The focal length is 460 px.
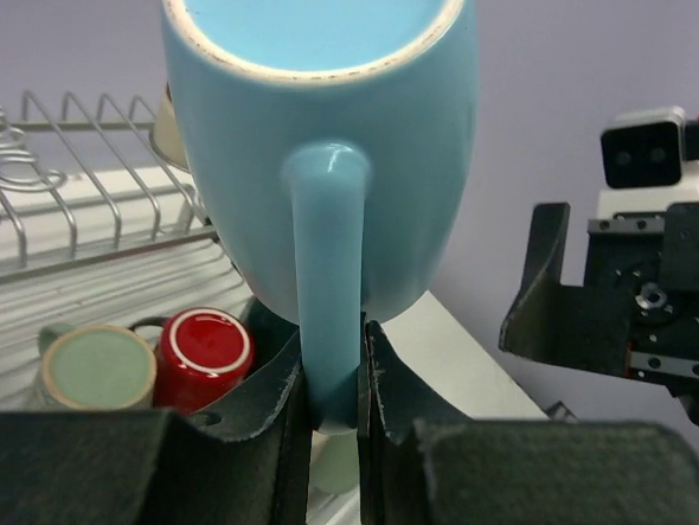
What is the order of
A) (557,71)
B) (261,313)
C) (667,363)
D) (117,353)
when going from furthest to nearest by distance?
(557,71) > (261,313) > (117,353) > (667,363)

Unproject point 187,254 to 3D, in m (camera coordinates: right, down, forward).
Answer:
(-0.225, -0.011, 0.650)

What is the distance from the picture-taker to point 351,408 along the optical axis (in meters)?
0.110

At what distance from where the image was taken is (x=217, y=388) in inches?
15.59

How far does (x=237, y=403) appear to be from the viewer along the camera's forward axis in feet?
0.270

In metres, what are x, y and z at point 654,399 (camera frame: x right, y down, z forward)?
(0.490, 0.221, 0.714)

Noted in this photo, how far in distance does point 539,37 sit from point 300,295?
780 mm

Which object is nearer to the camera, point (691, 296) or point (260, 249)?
point (260, 249)

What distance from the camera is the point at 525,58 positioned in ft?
2.413

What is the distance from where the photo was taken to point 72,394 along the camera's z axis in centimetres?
30.8

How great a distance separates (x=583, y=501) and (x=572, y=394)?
877 mm

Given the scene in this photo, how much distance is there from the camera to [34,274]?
30.1cm

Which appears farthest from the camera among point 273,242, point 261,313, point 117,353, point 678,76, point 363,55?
point 678,76

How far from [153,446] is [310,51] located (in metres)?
0.070

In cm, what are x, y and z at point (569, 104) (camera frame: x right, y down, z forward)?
(34.3, -24.6, 71.2)

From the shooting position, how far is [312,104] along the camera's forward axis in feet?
0.265

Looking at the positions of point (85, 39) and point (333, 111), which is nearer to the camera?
point (333, 111)

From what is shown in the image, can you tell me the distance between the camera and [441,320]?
0.828m

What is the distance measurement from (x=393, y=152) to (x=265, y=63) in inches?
1.09

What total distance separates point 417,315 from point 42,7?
65.3 cm

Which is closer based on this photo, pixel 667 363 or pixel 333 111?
pixel 333 111

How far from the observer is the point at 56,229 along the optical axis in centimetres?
57.7

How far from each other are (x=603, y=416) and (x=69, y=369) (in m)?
0.796
